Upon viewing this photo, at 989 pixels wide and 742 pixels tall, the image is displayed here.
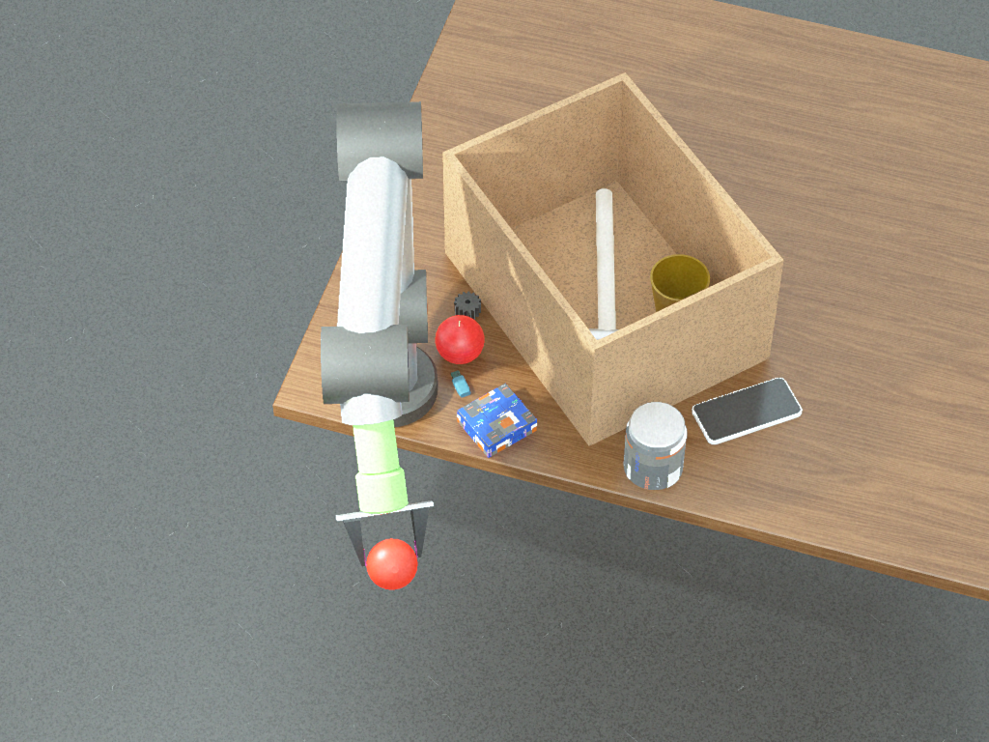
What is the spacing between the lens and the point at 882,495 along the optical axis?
11.376 feet

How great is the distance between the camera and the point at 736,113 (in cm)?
388.6

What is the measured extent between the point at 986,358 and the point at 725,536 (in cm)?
72.2

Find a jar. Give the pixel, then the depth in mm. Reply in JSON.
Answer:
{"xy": [655, 445], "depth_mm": 3390}

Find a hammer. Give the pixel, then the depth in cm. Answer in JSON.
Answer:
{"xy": [605, 265], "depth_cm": 367.1}

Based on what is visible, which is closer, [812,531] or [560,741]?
[812,531]

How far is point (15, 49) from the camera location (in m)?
4.84

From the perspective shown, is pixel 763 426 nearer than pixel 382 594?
Yes

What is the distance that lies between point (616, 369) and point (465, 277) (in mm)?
374

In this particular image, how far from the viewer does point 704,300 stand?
3398 millimetres

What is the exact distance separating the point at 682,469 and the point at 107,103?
5.699ft

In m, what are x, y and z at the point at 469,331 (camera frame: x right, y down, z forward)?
(-0.034, -0.055, 3.557)

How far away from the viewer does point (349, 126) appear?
10.659 ft

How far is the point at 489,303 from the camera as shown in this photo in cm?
364.1

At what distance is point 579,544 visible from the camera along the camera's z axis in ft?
13.71

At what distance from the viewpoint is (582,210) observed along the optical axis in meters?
3.77

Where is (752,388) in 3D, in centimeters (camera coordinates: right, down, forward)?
(36.2, 2.5, 356.4)

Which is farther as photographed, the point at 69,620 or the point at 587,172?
the point at 69,620

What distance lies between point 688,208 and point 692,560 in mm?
772
